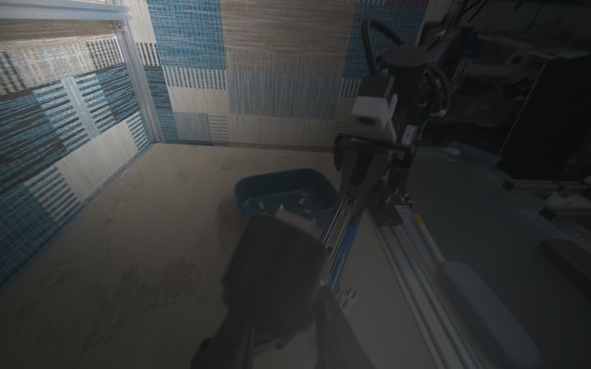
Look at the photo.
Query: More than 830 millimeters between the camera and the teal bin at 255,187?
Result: No
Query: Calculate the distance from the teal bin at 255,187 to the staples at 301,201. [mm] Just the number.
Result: 131
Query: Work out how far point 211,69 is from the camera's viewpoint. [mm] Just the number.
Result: 703
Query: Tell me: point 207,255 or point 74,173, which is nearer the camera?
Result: point 207,255
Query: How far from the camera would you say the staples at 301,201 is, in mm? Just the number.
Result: 571
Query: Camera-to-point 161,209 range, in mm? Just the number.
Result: 524
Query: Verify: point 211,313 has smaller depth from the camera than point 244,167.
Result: Yes
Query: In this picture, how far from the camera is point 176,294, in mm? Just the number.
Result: 367
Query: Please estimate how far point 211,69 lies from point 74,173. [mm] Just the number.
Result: 473
